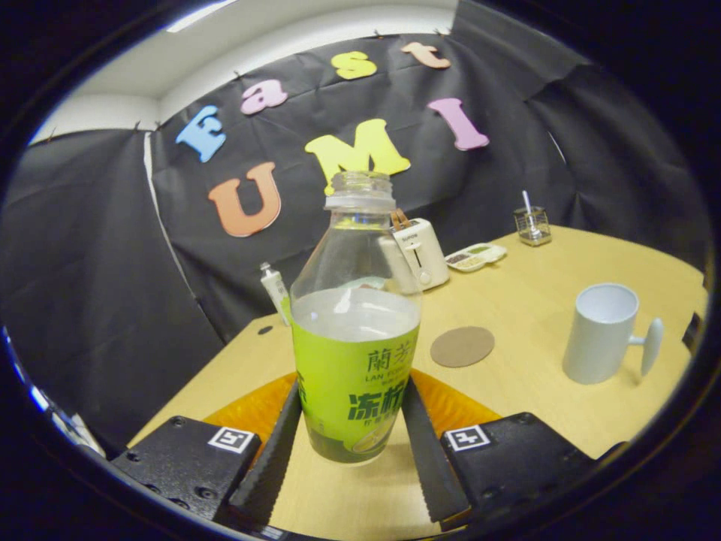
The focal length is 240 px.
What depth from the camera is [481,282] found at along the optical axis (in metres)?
0.509

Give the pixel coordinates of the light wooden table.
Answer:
(558, 406)

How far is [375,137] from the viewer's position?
0.794 meters

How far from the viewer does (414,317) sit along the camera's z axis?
0.321 ft

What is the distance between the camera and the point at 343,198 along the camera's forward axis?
98 millimetres

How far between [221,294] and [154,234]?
44.6 centimetres

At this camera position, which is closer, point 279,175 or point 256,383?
point 256,383

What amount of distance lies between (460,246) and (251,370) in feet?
2.658

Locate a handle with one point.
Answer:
(653, 347)

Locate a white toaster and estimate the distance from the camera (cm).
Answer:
(420, 254), 54.3 cm

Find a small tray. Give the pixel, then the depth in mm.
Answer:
[475,257], 636 mm

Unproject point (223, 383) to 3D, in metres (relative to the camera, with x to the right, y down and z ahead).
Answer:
(-0.287, 0.271, 0.393)

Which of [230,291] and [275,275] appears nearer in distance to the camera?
[275,275]

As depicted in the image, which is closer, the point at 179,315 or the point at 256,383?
the point at 256,383

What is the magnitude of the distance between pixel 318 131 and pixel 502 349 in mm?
990

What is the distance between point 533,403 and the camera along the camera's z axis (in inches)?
6.04

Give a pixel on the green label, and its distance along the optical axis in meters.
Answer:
(355, 353), 0.087 meters

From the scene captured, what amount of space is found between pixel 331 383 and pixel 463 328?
32.3 centimetres

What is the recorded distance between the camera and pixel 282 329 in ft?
2.126

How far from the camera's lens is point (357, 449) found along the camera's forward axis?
4.02 inches

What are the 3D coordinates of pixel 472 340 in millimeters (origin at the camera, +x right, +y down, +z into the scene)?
(164, 116, 315)

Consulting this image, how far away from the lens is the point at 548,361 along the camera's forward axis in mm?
199

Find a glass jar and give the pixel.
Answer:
[532, 226]
